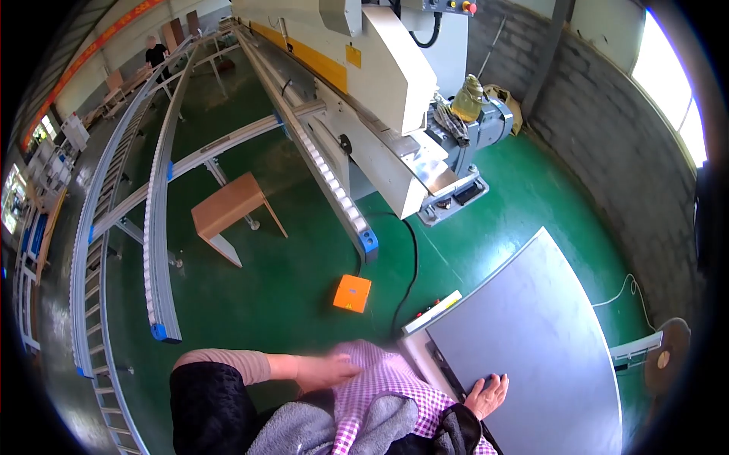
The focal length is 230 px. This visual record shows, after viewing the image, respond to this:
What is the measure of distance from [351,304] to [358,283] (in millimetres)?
139

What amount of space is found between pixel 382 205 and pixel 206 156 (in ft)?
4.213

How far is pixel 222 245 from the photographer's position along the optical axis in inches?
53.11

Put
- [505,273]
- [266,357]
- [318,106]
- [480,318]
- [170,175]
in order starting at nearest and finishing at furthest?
[266,357], [480,318], [505,273], [170,175], [318,106]

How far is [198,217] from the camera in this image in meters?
1.089

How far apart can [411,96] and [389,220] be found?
3.719 feet

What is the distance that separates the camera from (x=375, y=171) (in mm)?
962

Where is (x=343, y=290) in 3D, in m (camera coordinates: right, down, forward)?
(-0.079, 0.408, 1.321)

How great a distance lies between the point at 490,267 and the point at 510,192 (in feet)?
2.810

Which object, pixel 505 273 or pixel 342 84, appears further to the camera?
pixel 342 84

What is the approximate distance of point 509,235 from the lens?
64.83 inches

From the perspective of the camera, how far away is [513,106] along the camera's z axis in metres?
2.151

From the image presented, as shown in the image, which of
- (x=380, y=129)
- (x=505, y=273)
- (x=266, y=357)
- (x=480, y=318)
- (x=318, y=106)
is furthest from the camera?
(x=318, y=106)

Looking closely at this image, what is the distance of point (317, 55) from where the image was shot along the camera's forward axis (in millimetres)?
989

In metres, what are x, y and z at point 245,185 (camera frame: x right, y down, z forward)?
(-0.606, -0.191, 1.151)

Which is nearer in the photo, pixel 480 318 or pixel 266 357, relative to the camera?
pixel 266 357

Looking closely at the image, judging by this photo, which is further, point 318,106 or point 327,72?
point 318,106

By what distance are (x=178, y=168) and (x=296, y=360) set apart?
3.733 feet

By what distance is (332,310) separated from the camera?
55.26 inches

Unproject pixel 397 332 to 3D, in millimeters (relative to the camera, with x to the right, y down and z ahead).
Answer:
(248, 689, 1317)

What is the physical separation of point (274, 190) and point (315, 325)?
115.0 centimetres

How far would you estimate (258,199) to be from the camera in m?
1.158

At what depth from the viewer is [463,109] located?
32.31 inches
